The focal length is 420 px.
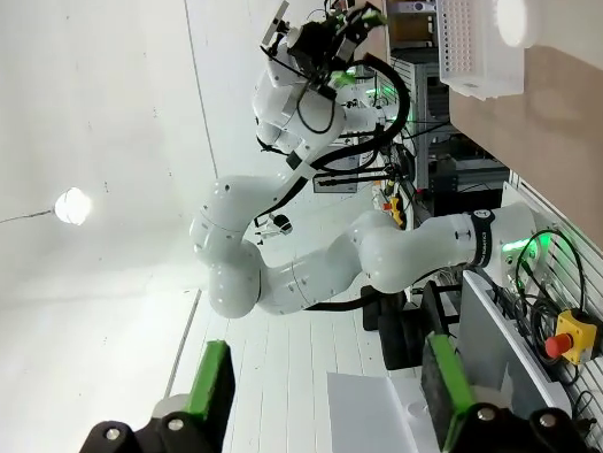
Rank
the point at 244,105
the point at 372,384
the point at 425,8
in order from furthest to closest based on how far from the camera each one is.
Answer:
the point at 244,105 → the point at 425,8 → the point at 372,384

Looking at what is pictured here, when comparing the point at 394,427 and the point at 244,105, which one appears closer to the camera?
the point at 394,427

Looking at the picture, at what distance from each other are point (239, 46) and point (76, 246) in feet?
8.85

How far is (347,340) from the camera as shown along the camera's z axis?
9.560 feet

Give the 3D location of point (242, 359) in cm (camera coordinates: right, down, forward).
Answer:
(-41.0, 91.8, 277.2)

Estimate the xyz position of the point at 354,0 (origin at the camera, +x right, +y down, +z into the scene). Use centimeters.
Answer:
(28.4, -124.7, 205.3)

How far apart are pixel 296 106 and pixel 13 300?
391.9 cm

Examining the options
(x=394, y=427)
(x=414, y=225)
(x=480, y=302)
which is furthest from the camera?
(x=414, y=225)

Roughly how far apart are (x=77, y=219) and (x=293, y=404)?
287.6 centimetres

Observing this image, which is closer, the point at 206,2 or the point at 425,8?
the point at 425,8

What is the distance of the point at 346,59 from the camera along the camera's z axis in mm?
556

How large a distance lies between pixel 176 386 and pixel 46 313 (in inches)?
61.00

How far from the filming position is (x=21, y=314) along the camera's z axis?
311.4cm

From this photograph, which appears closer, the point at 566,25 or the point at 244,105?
the point at 566,25

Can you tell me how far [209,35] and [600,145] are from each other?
3.58 meters

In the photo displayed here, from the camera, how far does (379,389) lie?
138.6cm

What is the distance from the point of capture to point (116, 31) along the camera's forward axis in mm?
3247

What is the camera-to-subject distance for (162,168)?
394.7 centimetres

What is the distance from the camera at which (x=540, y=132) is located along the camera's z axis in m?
0.53

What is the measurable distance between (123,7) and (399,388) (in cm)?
366.5

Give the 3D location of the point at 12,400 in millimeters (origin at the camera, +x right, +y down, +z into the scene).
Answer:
(-2072, 1210, 2260)

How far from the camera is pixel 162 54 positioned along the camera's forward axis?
134.36 inches

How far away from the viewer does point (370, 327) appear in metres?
2.98
